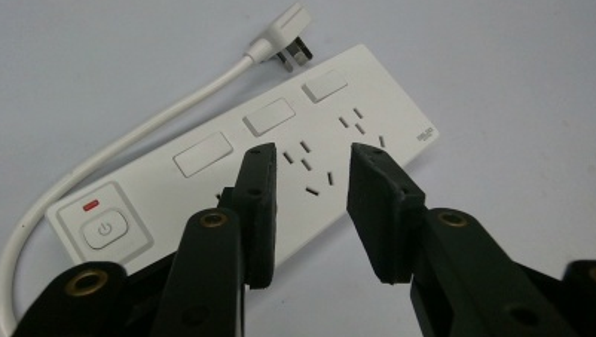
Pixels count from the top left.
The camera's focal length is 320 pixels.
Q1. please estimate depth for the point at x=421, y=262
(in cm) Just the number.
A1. 7.7

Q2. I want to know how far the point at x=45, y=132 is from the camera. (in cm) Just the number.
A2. 17.8

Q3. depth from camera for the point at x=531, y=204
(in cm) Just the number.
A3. 24.2

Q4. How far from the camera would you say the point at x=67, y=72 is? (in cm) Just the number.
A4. 19.3

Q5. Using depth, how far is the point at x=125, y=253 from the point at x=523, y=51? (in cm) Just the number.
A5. 36.0

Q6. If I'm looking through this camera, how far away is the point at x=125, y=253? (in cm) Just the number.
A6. 14.4

